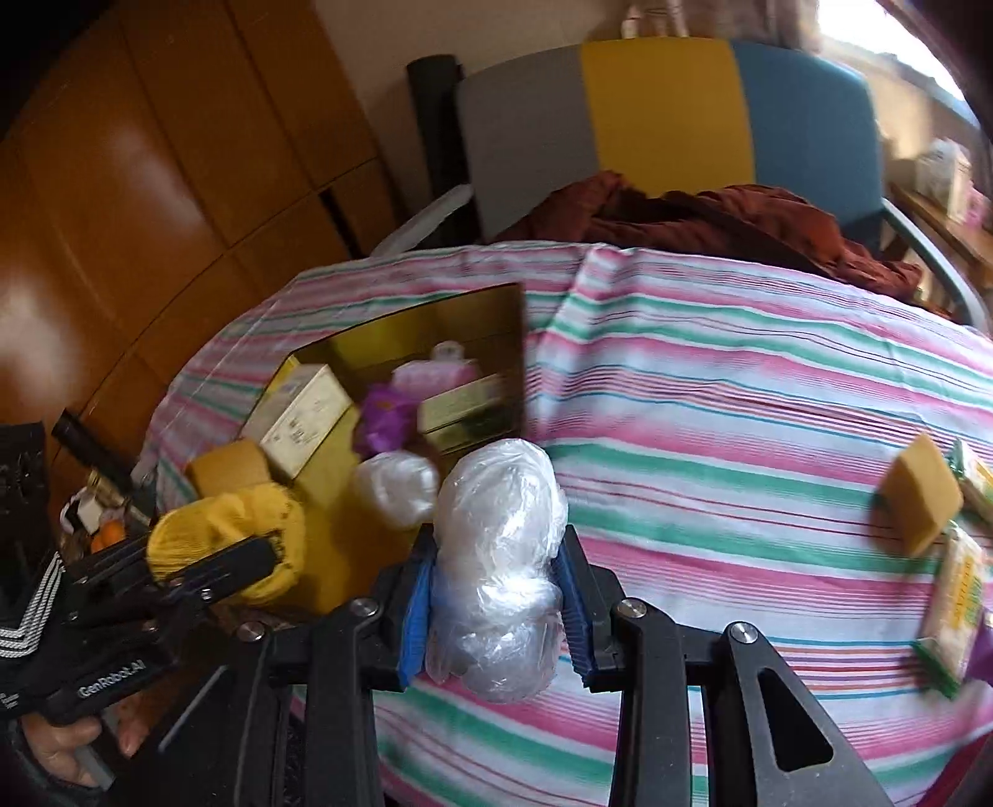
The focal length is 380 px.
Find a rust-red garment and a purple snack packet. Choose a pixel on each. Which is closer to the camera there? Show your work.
Rust-red garment: pixel (746, 222), depth ~ 37.6 cm
Purple snack packet: pixel (388, 421), depth ~ 28.1 cm
Comparison: 28.1 < 37.6
Closer: purple snack packet
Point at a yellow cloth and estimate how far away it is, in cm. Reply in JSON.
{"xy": [202, 527], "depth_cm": 13.9}
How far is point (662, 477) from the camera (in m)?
0.219
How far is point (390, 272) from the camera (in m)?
0.570
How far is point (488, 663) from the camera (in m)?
0.088
